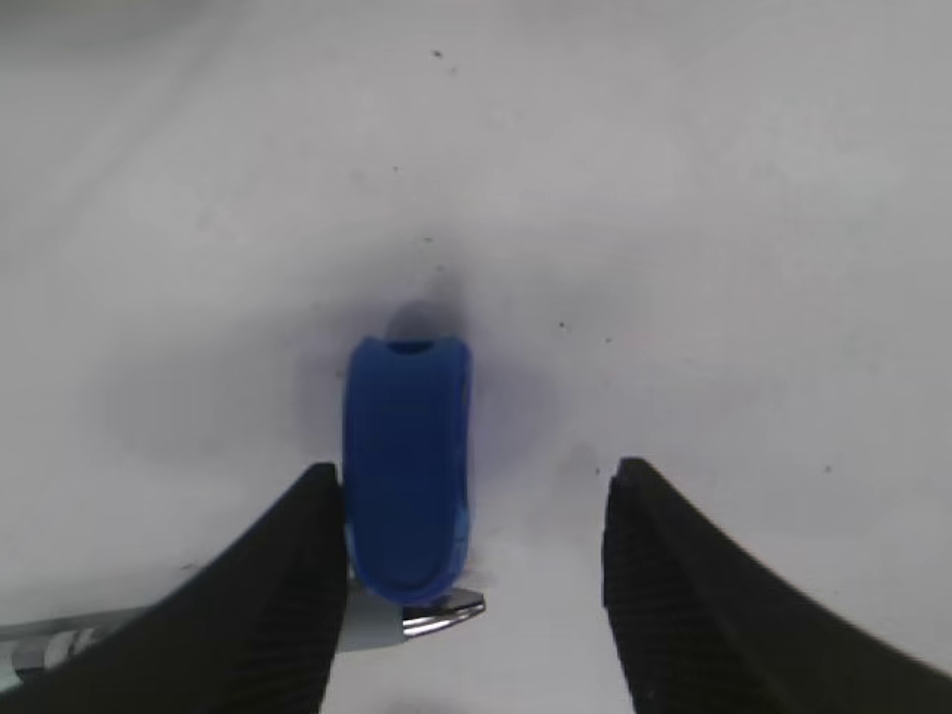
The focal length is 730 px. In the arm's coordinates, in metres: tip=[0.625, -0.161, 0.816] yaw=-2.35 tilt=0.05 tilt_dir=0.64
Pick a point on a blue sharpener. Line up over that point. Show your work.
Blue sharpener: pixel (408, 387)
Going straight down, the gripper lands at: (471, 482)
Offset right in the picture ≈ -0.010 m
Offset up in the picture ≈ 0.020 m
Picture right, in the arm's axes = (cos(yaw), sin(yaw)) = (cos(-2.35), sin(-2.35)) = (-0.703, -0.711)
Picture up, in the arm's axes = (-sin(yaw), cos(yaw)) = (0.711, -0.703)
Move = offset right · picture right + offset up · picture up = -0.010 · (-0.703, -0.711) + 0.020 · (0.711, -0.703) = (0.021, -0.007) m
Target = tip + move = (0.625, -0.161) + (0.021, -0.007) = (0.646, -0.168) m
Distance to move = √(0.021² + (-0.007)²) = 0.022 m
Lined up already (within 0.02 m)? 0.022 ≥ 0.02, so no
